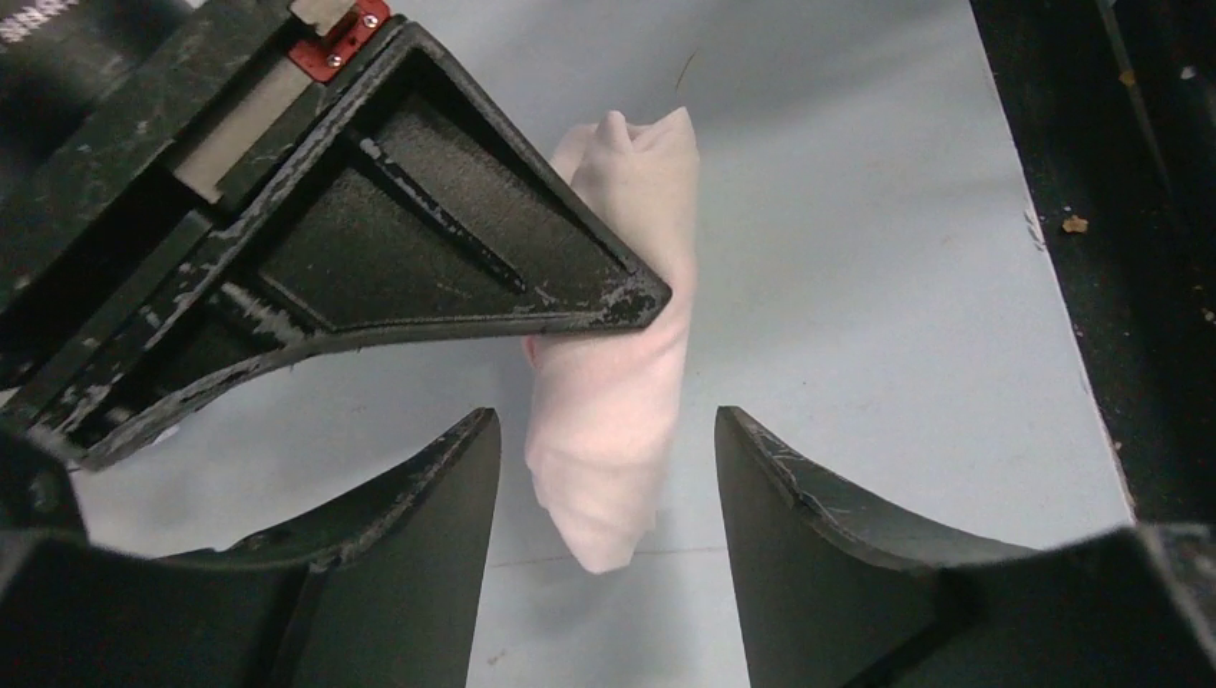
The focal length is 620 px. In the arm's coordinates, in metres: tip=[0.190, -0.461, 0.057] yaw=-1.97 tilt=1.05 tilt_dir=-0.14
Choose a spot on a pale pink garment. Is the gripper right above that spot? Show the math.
Pale pink garment: pixel (605, 397)
Going straight down, the gripper lands at: (607, 423)
Offset right in the picture ≈ 0.000 m
Offset up in the picture ≈ 0.006 m
Picture right, in the arm's axes = (cos(yaw), sin(yaw)) = (cos(-1.97), sin(-1.97)) = (-0.389, -0.921)
Picture up, in the arm's axes = (-sin(yaw), cos(yaw)) = (0.921, -0.389)
Move = offset right × picture right + offset up × picture up = 0.000 × (-0.389, -0.921) + 0.006 × (0.921, -0.389) = (0.006, -0.002) m
Goal = tip + move = (0.190, -0.461) + (0.006, -0.002) = (0.196, -0.463) m
Distance to move = √(0.006² + (-0.002)²) = 0.006 m
Lined up (within 0.02 m)? 0.006 < 0.02, so yes
